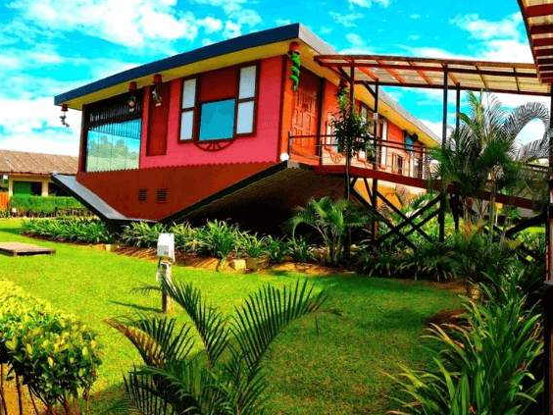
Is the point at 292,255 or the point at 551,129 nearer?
the point at 551,129

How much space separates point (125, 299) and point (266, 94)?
647cm

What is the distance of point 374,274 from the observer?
369 inches

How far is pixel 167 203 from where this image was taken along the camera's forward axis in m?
13.4

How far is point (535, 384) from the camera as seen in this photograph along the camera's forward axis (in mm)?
2960

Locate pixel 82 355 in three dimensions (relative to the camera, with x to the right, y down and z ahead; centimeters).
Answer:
(-107, 82, 255)

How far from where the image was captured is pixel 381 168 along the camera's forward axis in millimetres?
16661

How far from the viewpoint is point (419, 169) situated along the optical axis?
17786 millimetres

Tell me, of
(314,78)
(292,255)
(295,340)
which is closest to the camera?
(295,340)

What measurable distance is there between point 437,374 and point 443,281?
5.35 metres

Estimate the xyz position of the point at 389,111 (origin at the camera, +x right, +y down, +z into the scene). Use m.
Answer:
(4.35, -3.69, 17.58)

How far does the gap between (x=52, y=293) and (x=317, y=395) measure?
510 centimetres

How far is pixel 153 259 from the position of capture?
36.5 feet

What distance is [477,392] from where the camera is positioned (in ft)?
8.29

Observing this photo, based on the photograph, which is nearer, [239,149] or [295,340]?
[295,340]

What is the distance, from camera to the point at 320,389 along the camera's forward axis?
12.6ft

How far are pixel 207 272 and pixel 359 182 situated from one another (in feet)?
19.1

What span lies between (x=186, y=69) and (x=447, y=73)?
6972mm

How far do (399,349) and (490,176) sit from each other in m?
4.51

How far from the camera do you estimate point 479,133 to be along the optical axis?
311 inches

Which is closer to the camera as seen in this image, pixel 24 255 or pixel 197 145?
pixel 24 255

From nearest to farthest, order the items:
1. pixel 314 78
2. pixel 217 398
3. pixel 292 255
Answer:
1. pixel 217 398
2. pixel 292 255
3. pixel 314 78

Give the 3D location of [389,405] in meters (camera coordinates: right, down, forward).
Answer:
(0.88, 1.53, 3.56)
